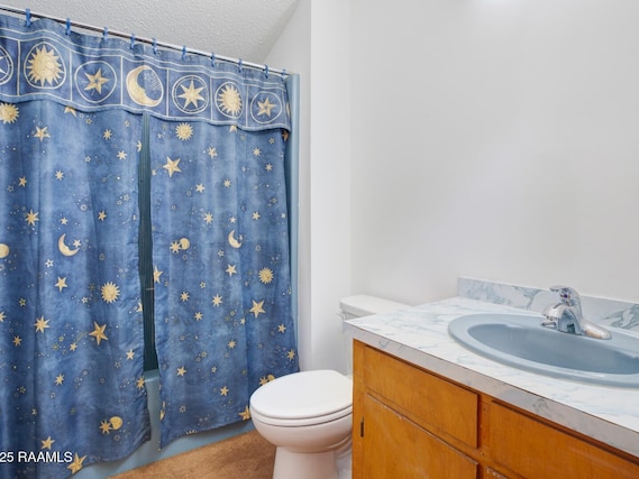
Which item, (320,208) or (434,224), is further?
(320,208)

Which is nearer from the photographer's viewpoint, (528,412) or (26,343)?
(528,412)

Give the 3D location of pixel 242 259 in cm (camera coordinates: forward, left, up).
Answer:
(181, 42, -11)

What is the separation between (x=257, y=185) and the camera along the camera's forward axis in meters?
1.85

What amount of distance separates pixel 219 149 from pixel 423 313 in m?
1.31

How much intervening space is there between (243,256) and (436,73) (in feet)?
4.26

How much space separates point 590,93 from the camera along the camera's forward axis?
93 centimetres

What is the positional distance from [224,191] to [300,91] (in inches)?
28.6

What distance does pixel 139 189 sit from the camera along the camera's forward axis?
1.66 meters

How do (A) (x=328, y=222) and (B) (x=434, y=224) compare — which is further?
(A) (x=328, y=222)

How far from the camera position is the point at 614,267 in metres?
0.90

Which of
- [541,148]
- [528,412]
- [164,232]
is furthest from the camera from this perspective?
[164,232]

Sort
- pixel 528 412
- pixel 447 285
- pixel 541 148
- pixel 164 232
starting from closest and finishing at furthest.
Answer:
pixel 528 412, pixel 541 148, pixel 447 285, pixel 164 232

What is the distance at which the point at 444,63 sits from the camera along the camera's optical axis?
1343mm

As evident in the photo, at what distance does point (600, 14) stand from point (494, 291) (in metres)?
0.89

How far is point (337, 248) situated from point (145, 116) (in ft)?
3.86

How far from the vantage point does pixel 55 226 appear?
1416mm

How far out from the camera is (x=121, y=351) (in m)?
1.52

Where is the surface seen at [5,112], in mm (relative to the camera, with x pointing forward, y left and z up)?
(1377, 1278, 517)

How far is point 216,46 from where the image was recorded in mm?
2102

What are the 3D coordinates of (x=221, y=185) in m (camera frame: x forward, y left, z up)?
(1.73, 0.51, 0.28)

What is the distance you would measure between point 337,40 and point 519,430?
195cm

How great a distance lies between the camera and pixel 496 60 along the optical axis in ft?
3.79
